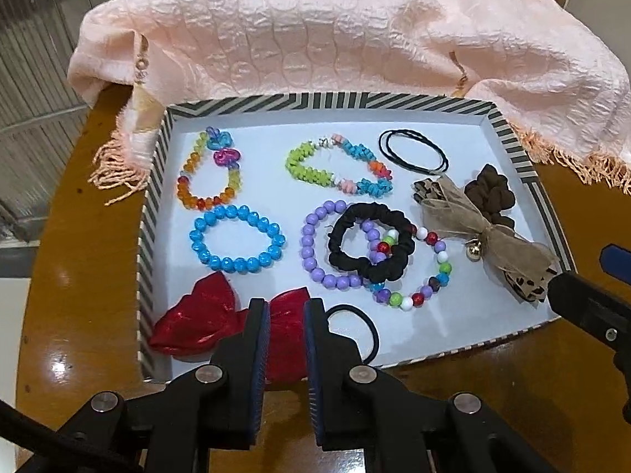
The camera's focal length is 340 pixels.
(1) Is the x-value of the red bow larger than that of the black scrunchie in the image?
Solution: No.
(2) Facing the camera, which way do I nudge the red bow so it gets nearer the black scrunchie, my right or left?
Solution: Left.
